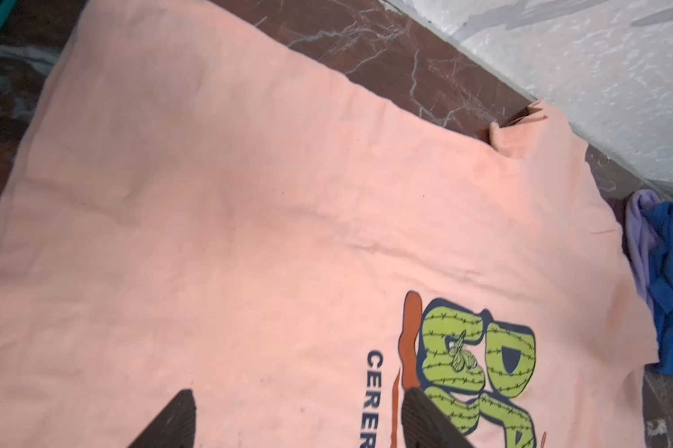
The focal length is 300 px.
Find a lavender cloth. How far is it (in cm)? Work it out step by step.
Pixel: (642, 238)
Edge pixels: (637, 293), (644, 189)
Apparent size = sqrt((644 - 637)^2 + (293 - 189)^2) = 104 px
True size: about 13.6 cm
Distance from the camera = focal length * true size / apparent size = 300 * 13.6 / 104 = 39.2 cm
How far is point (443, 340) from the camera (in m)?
0.261
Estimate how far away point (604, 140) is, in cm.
46.1
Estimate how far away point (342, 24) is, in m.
0.269
